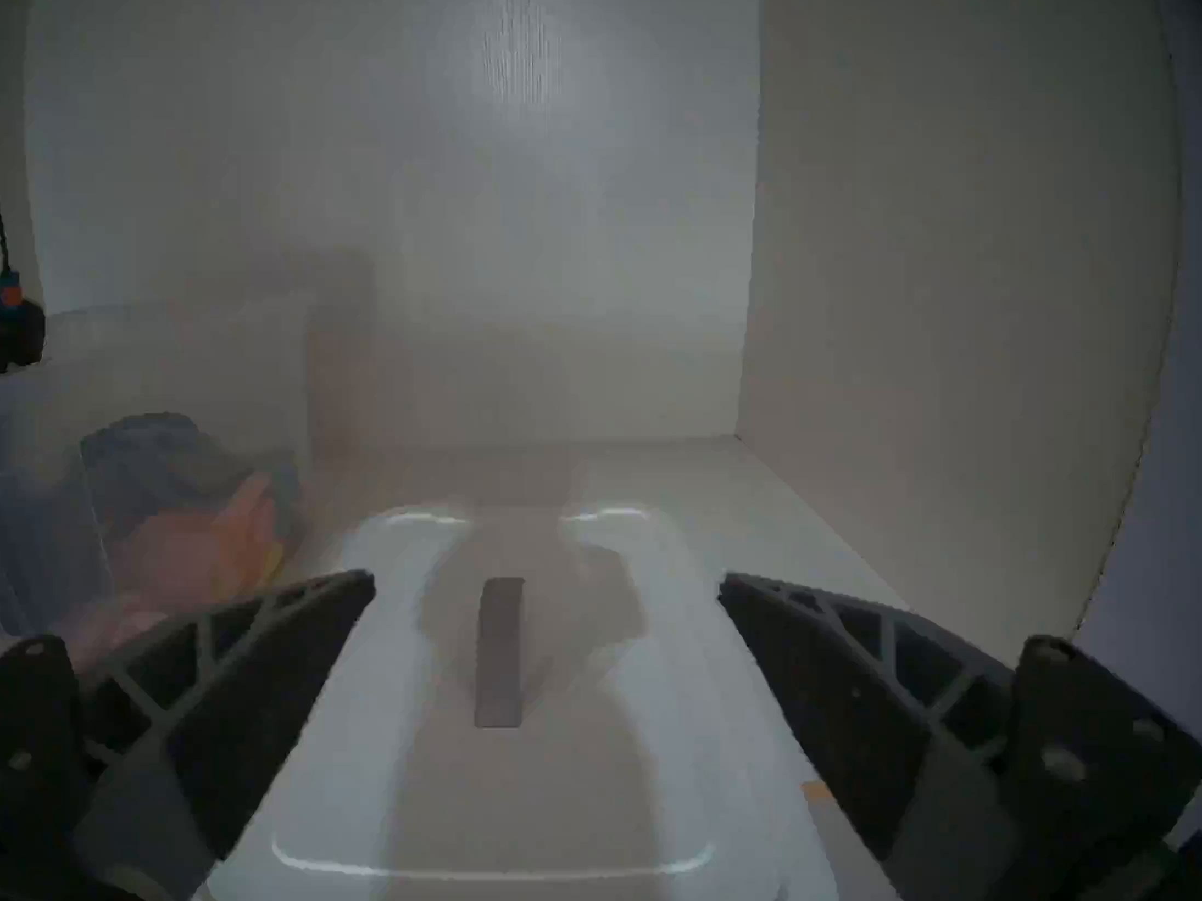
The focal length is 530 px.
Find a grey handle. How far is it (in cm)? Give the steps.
Location: (502, 654)
Edges: (497, 729), (499, 576)
Span in pixels = sqrt((499 - 497)**2 + (729 - 576)**2) = 153 px
Real span ~ 9.3 cm
Depth = focal length * real span / span in pixels = 530 * 9.3 / 153 = 32.2 cm
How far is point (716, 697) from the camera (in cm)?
30.0
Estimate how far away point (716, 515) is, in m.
0.527
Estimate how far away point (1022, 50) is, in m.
0.232
